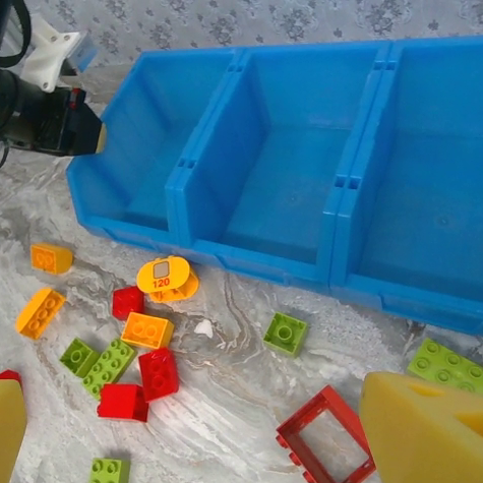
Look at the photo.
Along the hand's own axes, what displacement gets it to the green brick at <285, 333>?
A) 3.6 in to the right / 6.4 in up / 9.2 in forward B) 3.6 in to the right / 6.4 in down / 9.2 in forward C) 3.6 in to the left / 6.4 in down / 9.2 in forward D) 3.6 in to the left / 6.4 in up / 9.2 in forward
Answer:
B
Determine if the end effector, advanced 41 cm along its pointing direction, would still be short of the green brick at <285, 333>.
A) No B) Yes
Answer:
A
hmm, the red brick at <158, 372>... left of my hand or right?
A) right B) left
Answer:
B
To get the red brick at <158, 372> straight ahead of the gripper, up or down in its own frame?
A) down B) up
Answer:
A
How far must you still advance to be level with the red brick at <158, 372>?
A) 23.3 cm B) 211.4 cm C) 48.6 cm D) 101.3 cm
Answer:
A
